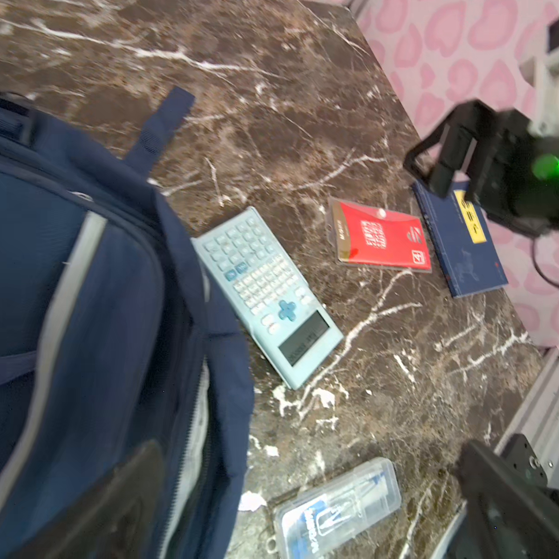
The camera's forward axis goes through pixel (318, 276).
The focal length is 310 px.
Prompt: Give the vector from the gripper fingertips to the light blue calculator in inches, in the camera frame with x forward, y right, z up.
Response: (8.4, -0.8, 0.5)

Prompt: Give the red packet's location relative to the fingertip point as (x, y, z) in inches; axes follow the camera with x forward, y right, z up.
Response: (12.7, 3.6, 4.0)

